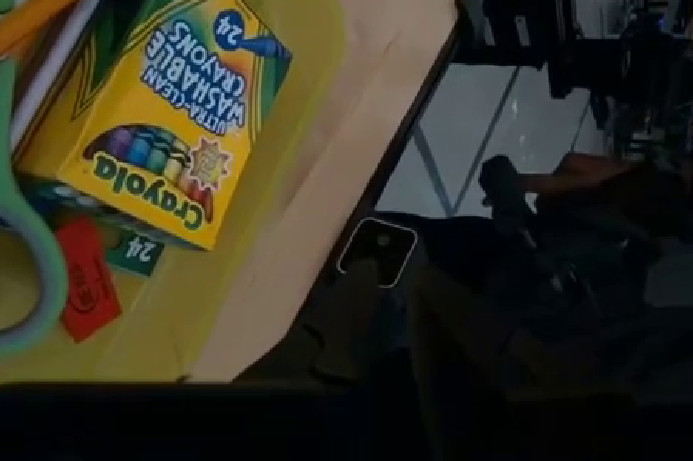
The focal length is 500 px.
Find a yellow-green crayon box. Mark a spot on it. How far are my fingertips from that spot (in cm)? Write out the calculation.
Where the fingertips would meet: pixel (395, 288), depth ≈ 11.0 cm
Yellow-green crayon box: pixel (152, 117), depth ≈ 17.7 cm
Ahead = object depth - fingertip depth = 17.7 - 11.0 = 6.7 cm
Right of the fingertips ≈ -8.0 cm
Down from the fingertips ≈ -4.9 cm
Total distance = √(ahead² + right² + down²) = √(6.7² + (-8.0)² + (-4.9)²) = 11.5 cm
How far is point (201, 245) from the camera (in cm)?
19.8
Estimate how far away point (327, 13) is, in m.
0.228
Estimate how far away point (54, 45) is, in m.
0.163
